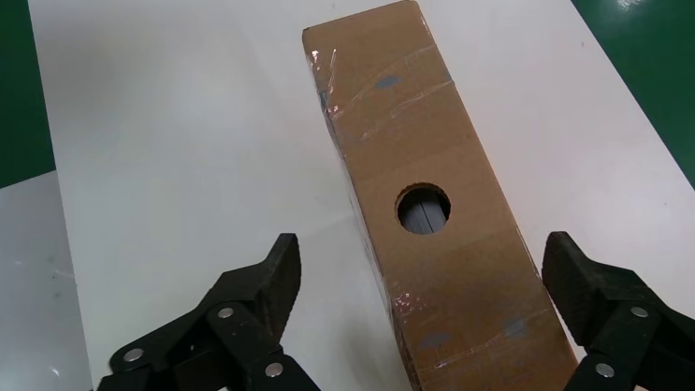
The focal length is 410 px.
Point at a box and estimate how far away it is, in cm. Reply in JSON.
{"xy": [487, 358], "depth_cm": 13.2}
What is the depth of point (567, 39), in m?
0.462
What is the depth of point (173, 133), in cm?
42.9
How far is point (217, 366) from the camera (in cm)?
10.1
